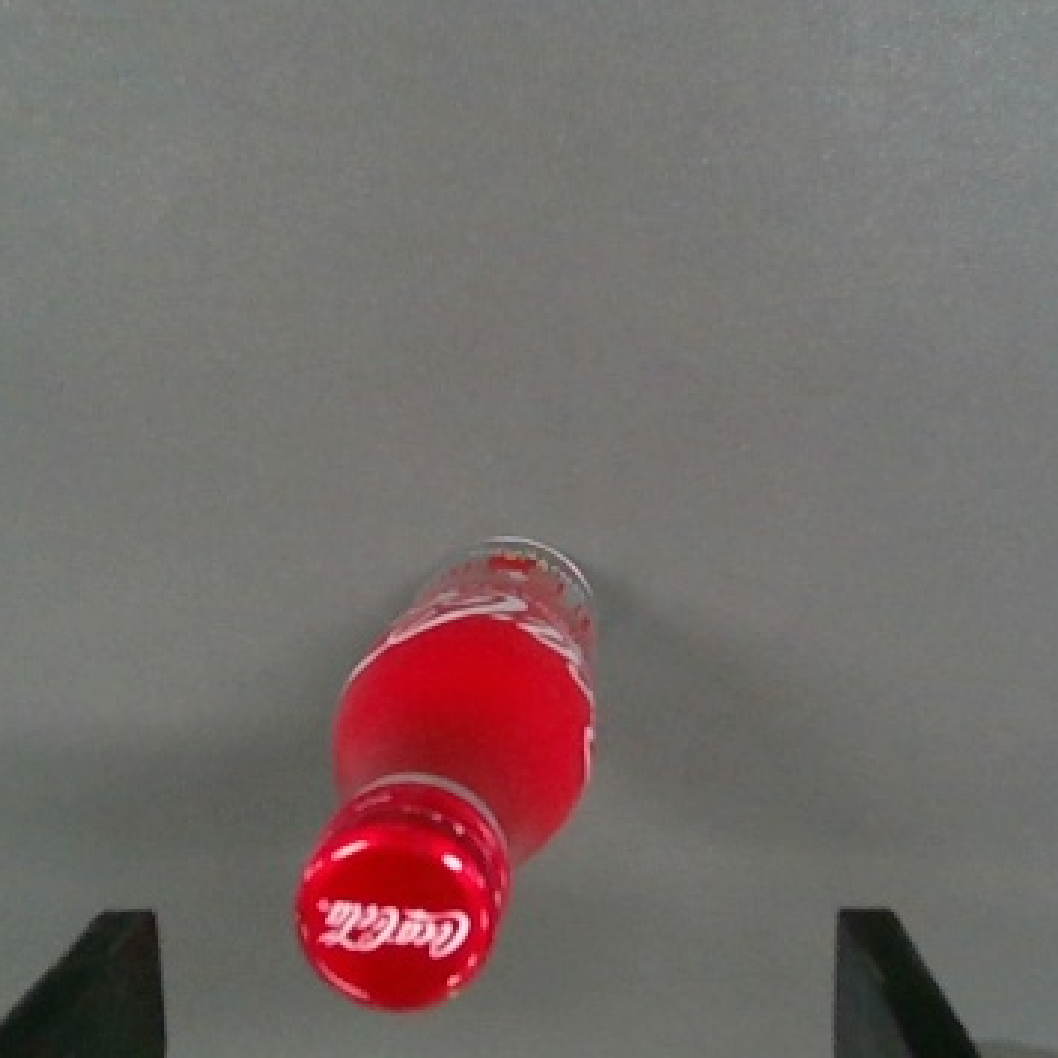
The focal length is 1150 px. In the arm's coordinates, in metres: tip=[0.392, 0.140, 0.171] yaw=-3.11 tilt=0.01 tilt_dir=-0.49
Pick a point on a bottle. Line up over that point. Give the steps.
Bottle: pixel (463, 722)
Where the gripper would land: (487, 929)
Offset right in the picture ≈ -0.006 m
Offset up in the picture ≈ 0.016 m
Picture right, in the arm's axes = (cos(yaw), sin(yaw)) = (cos(-3.11), sin(-3.11)) = (-1.000, -0.032)
Picture up, in the arm's axes = (-sin(yaw), cos(yaw)) = (0.032, -1.000)
Move = offset right × picture right + offset up × picture up = -0.006 × (-1.000, -0.032) + 0.016 × (0.032, -1.000) = (0.007, -0.016) m
New position = tip + move = (0.392, 0.140) + (0.007, -0.016) = (0.399, 0.124) m
Distance to move = √(0.007² + (-0.016)²) = 0.017 m
Lined up before moving (within 0.02 m)? 0.017 < 0.02, so yes
